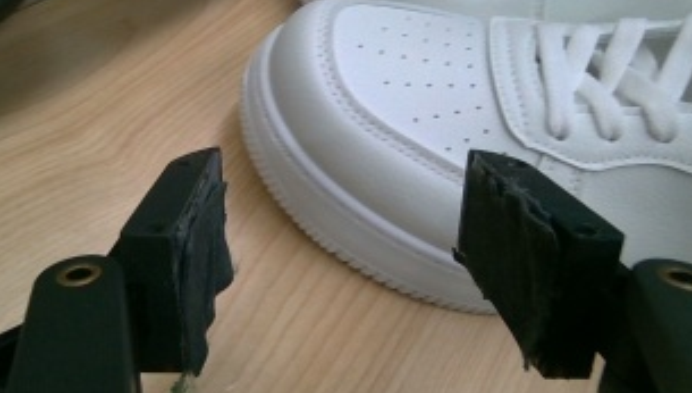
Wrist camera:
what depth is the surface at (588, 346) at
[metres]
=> 0.081
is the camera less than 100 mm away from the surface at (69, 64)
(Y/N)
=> N
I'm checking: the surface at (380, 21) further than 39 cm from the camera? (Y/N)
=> N
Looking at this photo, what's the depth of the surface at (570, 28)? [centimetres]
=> 17.8
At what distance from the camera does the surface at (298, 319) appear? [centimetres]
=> 16.7
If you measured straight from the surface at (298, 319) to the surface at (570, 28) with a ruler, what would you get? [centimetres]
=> 13.8
